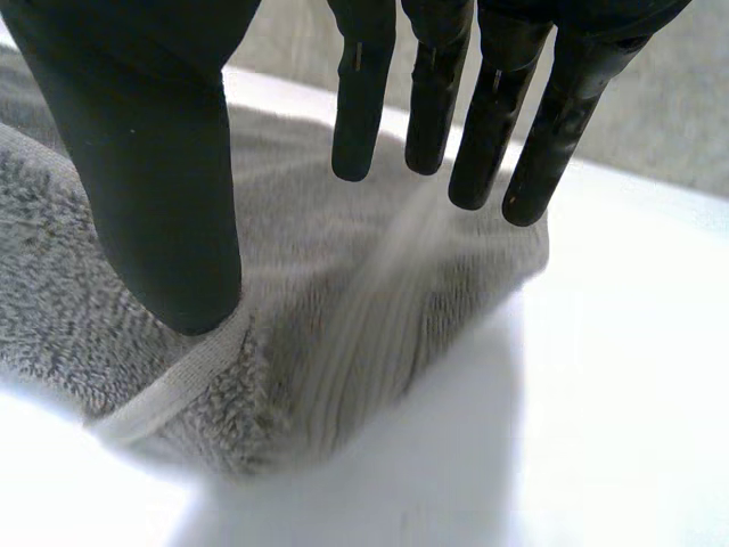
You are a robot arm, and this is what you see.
Prompt: What's the length of the vector from pixel (317,108) to pixel (680,187)?
(A) 11.0 inches (B) 6.6 inches (C) 18.3 inches
Response: (C)

Prompt: So how far is pixel (650,104) from pixel (543,70)?
(A) 5.2 inches (B) 2.9 inches
Response: (A)

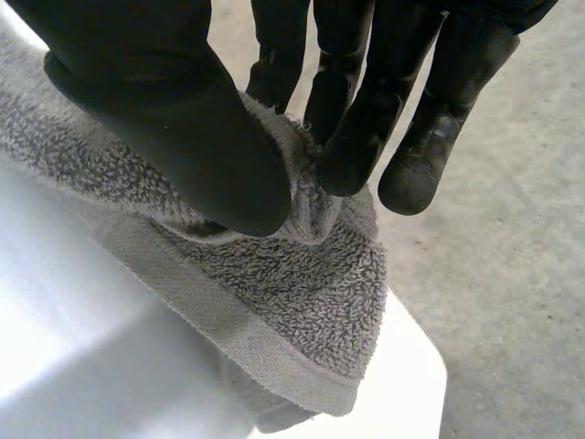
Prompt: What's the length of the vector from pixel (433,220) to pixel (440,347)?
(A) 15.0 inches (B) 10.6 inches
Response: (B)

Prompt: So how far is pixel (451,205) from pixel (388,237)?
(A) 5.3 inches (B) 2.7 inches
Response: (A)

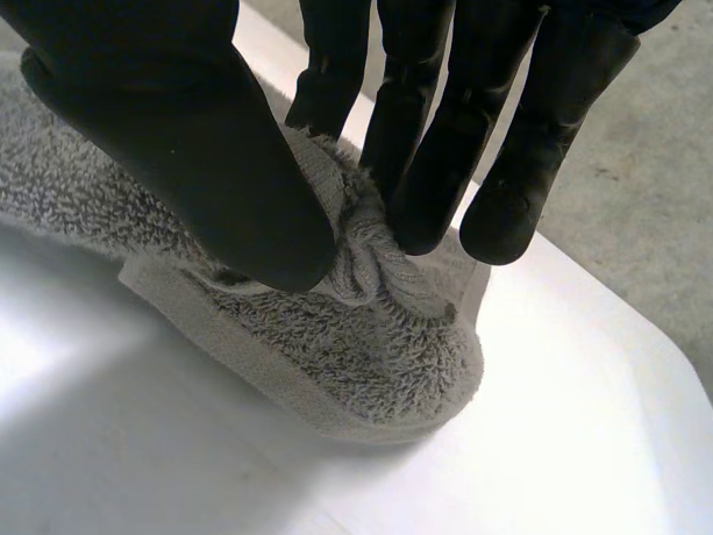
Prompt: What's the length of the vector from pixel (263,52) to pixel (560,269)?
(A) 8.4 inches (B) 17.7 inches (C) 12.2 inches
Response: (B)

Prompt: So how far is pixel (677,172) from pixel (691,322)?
(A) 7.9 inches (B) 3.8 inches
Response: (A)

